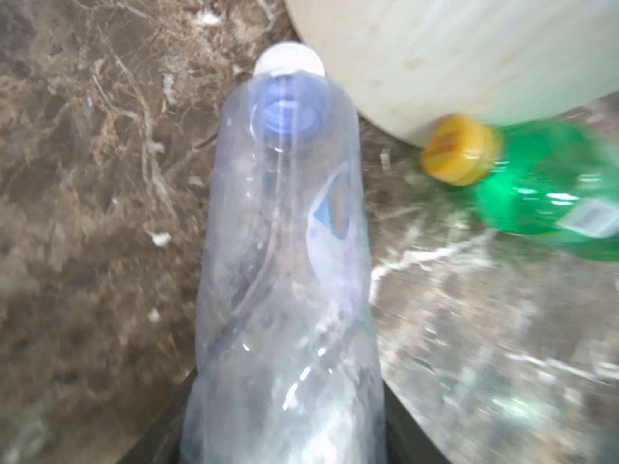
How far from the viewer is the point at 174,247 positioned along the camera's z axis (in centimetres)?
11.3

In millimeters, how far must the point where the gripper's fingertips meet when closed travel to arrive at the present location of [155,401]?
55

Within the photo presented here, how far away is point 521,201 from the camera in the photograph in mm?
152

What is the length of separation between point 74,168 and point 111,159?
14 mm

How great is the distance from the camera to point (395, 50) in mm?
125

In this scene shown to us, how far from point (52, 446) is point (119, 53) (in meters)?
0.158

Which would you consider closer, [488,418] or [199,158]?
[199,158]

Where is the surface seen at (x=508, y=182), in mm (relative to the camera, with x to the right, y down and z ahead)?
(106, -25, 151)

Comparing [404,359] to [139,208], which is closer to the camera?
[139,208]

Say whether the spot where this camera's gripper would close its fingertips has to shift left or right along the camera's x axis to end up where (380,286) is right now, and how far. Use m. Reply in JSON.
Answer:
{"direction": "right", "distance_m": 0.050}

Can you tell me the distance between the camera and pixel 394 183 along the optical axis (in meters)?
0.169

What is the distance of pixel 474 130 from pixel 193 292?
0.153 meters

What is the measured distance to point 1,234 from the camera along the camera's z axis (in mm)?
89

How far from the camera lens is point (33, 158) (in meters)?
0.097

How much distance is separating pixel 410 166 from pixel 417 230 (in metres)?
0.040

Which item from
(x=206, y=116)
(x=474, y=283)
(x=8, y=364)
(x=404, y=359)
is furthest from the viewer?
(x=474, y=283)

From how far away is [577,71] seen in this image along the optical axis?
11.4 cm

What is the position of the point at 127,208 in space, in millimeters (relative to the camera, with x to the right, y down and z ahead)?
(-81, -10, 108)

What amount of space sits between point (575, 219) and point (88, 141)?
0.238 metres

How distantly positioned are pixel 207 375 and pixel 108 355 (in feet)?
0.215

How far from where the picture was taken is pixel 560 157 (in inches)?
5.63

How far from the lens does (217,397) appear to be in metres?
0.059

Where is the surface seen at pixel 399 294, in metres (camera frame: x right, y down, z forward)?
(0.050, 0.034, 0.155)

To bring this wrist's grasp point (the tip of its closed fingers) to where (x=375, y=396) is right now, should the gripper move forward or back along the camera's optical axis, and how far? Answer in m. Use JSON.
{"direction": "back", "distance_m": 0.022}

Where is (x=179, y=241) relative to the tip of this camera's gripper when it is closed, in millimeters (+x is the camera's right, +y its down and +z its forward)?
(-49, -46, 21)

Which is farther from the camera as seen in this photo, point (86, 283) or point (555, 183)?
point (555, 183)

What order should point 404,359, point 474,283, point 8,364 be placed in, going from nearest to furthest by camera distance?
point 8,364
point 404,359
point 474,283
